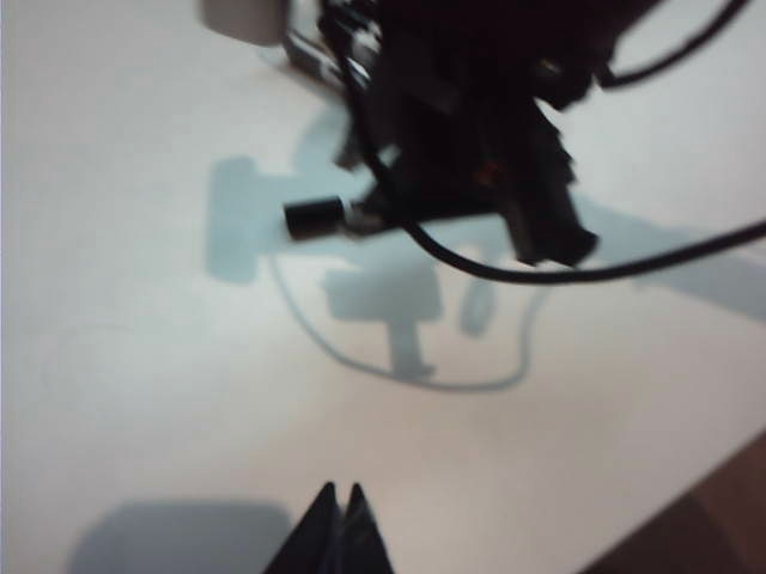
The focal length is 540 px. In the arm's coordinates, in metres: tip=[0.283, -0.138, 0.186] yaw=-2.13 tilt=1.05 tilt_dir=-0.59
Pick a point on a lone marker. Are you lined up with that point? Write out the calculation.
Lone marker: pixel (317, 219)
Going straight down, the gripper lands at: (346, 569)
Gap right in the image ~ -0.025 m
Gap up in the image ~ 0.167 m
Image right, in the arm's axes = (cos(yaw), sin(yaw)) = (cos(-2.13), sin(-2.13)) = (-0.531, -0.848)
Image up, in the arm's axes = (-sin(yaw), cos(yaw)) = (0.848, -0.531)
Move = gap right * image right + gap up * image up = -0.025 * (-0.531, -0.848) + 0.167 * (0.848, -0.531) = (0.155, -0.067) m
Target = tip + move = (0.283, -0.138) + (0.155, -0.067) = (0.438, -0.205) m
Length of the move = sqrt(0.155**2 + (-0.067)**2) = 0.169 m
Lined up (within 0.02 m)? 0.169 >= 0.02, so no
